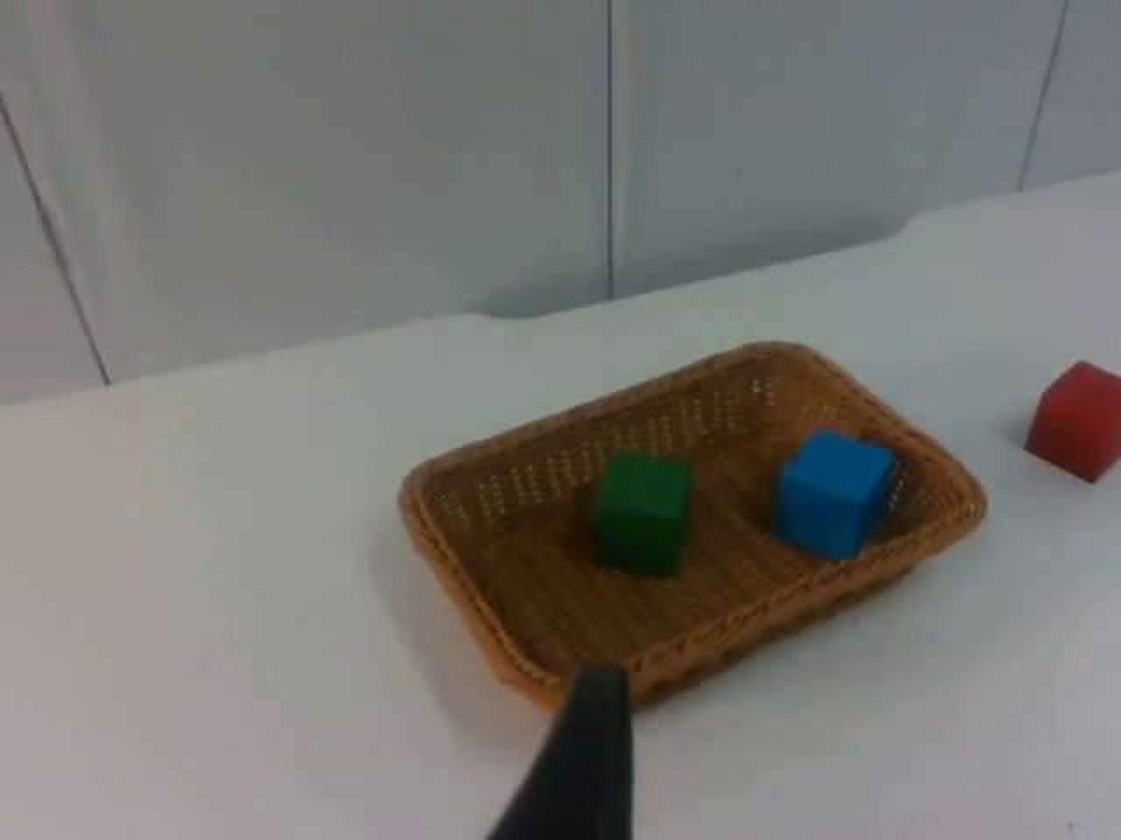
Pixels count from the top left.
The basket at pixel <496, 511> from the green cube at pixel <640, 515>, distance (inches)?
3.9 inches
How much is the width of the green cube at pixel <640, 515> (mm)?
52 millimeters
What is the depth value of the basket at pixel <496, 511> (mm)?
643 millimeters
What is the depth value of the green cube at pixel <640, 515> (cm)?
58.9 centimeters
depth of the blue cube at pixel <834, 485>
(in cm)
59.9 centimeters
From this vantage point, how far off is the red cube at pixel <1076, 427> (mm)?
674 millimeters
